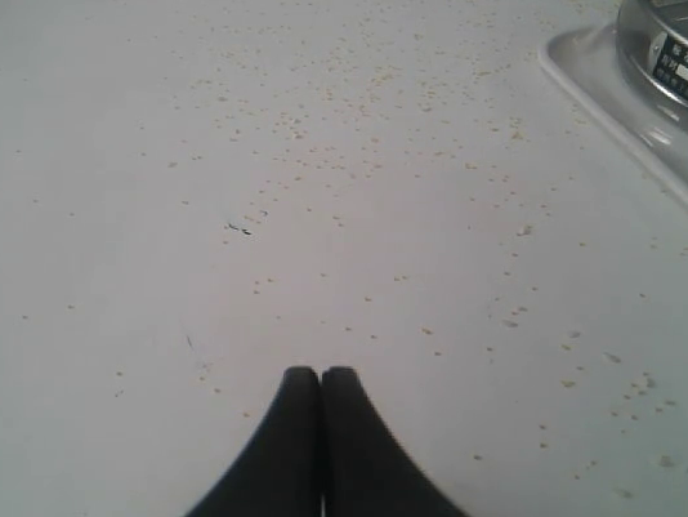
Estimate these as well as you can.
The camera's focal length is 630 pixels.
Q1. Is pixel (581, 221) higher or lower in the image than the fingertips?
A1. higher

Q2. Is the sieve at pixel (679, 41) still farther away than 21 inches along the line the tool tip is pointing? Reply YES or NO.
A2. NO

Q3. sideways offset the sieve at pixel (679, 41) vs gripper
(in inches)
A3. 7.1 to the right

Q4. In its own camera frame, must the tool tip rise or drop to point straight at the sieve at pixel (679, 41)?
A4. up

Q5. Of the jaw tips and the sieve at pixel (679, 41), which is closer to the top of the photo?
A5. the sieve at pixel (679, 41)

